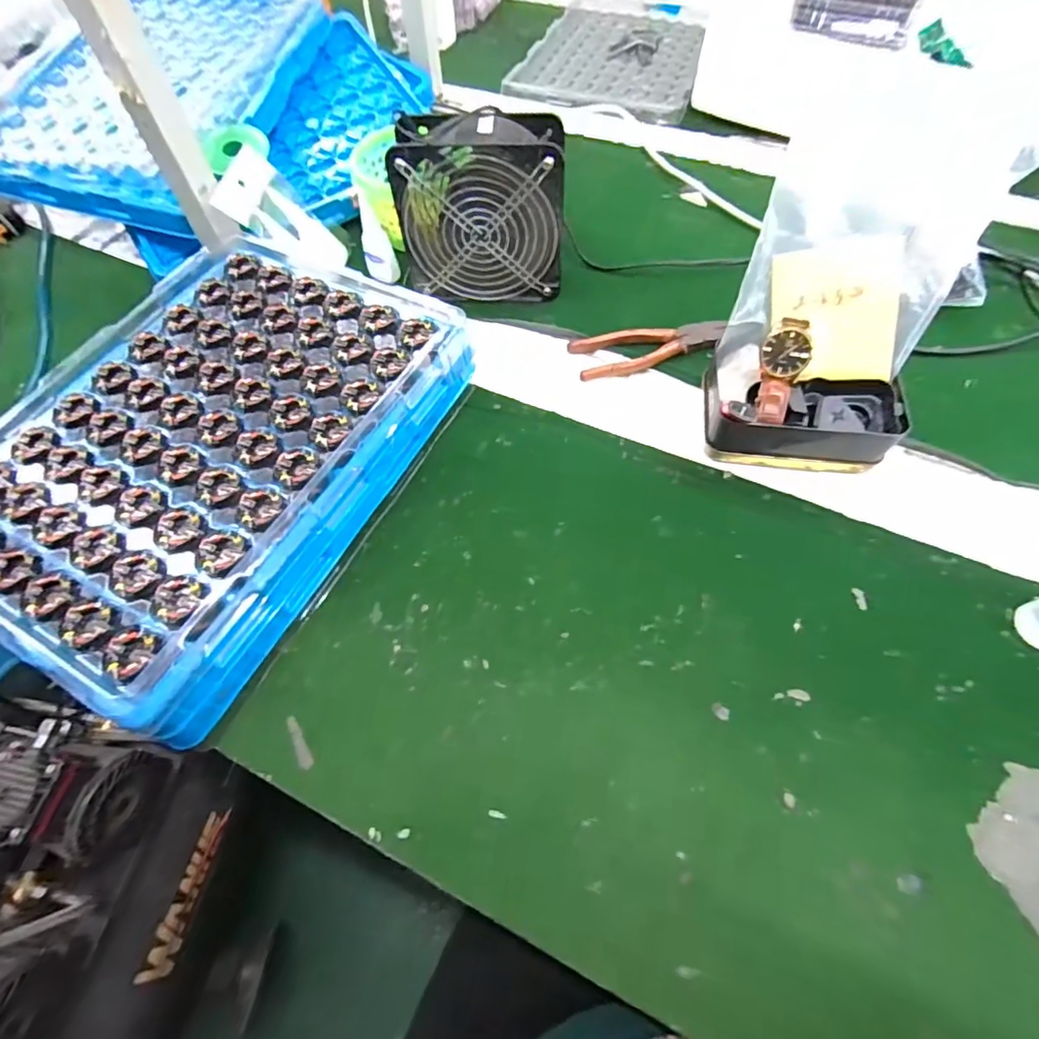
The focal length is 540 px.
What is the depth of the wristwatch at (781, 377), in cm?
42.0
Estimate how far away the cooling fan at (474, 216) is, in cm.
50.6
